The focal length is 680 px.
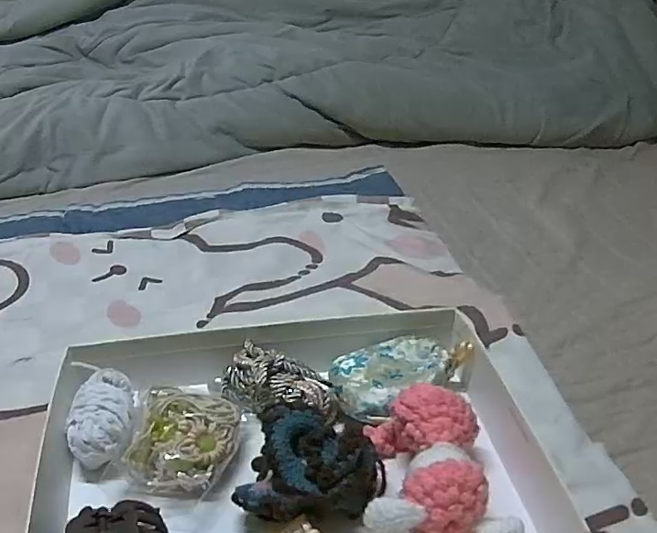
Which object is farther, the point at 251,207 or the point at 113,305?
the point at 251,207

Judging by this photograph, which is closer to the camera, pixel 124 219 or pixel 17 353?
pixel 17 353

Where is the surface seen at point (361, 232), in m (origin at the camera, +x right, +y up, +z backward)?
(0.035, 0.037, -0.741)

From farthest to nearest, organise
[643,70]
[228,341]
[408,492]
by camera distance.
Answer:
[643,70] → [228,341] → [408,492]

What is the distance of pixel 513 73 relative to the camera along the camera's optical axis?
41.95 inches

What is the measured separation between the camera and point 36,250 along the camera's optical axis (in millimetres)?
695

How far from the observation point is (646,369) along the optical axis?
1.943 ft

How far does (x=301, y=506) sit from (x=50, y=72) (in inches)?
33.24

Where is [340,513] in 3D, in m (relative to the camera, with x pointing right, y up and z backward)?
(0.007, -0.157, -0.416)

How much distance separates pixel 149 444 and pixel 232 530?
3.17 inches

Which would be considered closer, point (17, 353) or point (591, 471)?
point (591, 471)

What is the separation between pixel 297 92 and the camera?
96.5 cm

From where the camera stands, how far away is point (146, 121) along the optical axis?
911 millimetres

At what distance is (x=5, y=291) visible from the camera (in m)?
0.633

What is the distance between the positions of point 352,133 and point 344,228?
0.984ft

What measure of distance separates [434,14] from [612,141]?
38.9cm

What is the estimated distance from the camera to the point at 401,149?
3.274 ft

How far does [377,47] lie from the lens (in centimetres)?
105.8

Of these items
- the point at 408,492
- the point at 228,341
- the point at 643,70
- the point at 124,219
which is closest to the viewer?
the point at 408,492

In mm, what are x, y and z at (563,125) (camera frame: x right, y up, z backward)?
(374, 238, -1048)

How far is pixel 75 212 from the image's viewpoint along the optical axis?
799mm

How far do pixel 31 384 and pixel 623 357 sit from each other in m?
0.537

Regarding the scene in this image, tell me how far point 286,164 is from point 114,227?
0.899ft
